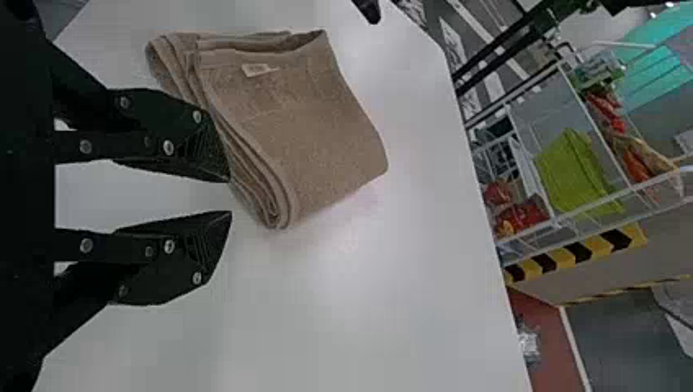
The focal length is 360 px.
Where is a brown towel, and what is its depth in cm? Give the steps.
Location: (263, 77)
Edge pixels: (230, 37), (320, 207)
Apparent size = sqrt((320 - 230)**2 + (207 - 37)**2) = 192 px
Physical size ~ 19.4 cm
Depth = focal length * physical size / apparent size = 360 * 19.4 / 192 = 36.4 cm
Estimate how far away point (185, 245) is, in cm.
15.5
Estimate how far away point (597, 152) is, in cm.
150.9
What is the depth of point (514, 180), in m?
2.447
